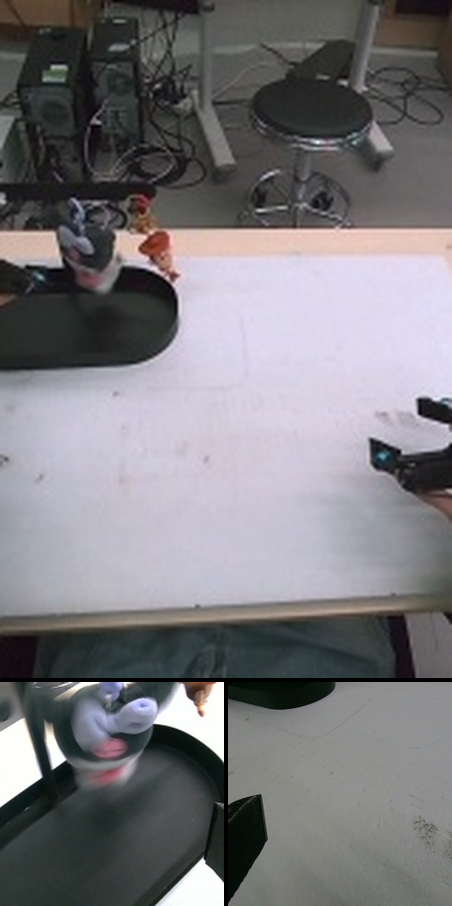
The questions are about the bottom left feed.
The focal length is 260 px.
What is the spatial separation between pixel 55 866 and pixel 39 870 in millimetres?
16

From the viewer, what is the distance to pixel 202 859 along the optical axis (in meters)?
0.254

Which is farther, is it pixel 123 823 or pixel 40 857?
pixel 123 823

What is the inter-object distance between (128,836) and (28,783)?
5.14 inches

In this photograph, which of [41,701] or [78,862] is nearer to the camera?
[41,701]

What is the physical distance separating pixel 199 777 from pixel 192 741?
40mm

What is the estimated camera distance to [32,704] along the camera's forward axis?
160 millimetres

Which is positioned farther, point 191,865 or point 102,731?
point 191,865

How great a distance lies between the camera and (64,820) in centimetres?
26.4

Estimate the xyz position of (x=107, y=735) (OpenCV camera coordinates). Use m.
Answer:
(-0.004, -0.041, 0.182)

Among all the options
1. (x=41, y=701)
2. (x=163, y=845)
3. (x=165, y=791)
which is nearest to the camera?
(x=41, y=701)

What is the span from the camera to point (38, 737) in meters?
0.183

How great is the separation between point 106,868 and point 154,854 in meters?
0.048

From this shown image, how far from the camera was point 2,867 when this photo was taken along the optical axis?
0.235 meters

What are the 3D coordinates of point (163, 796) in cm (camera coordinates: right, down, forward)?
(5.3, 0.3, 28.3)

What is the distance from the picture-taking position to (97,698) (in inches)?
6.84

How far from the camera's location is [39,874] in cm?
23.5

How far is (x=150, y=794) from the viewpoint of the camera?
0.933ft

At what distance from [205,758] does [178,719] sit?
8.0cm

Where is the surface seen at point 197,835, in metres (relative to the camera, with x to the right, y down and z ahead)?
(0.081, 0.040, 0.264)

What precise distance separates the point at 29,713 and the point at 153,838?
0.166 meters

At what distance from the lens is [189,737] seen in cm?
28.8

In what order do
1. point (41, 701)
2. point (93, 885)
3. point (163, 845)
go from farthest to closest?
point (163, 845) > point (93, 885) > point (41, 701)
